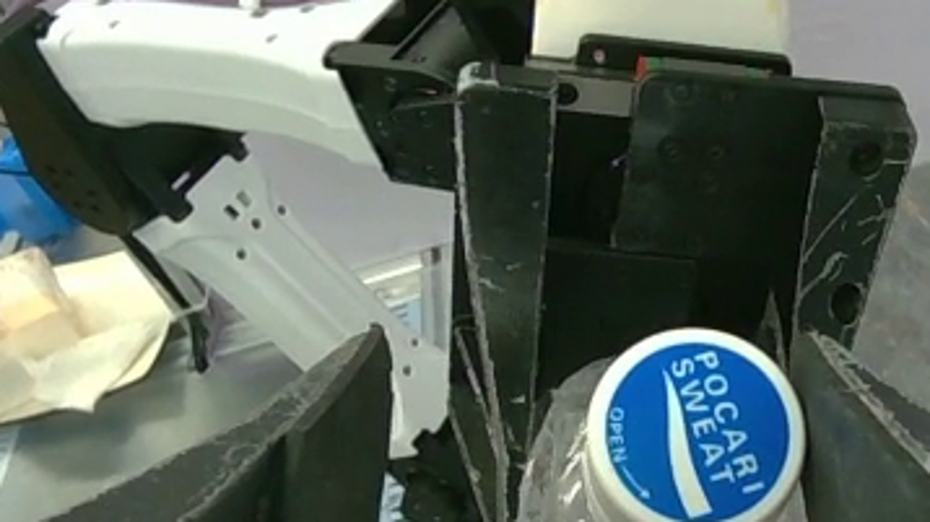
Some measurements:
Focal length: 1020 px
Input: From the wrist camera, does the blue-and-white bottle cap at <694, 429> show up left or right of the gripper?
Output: right
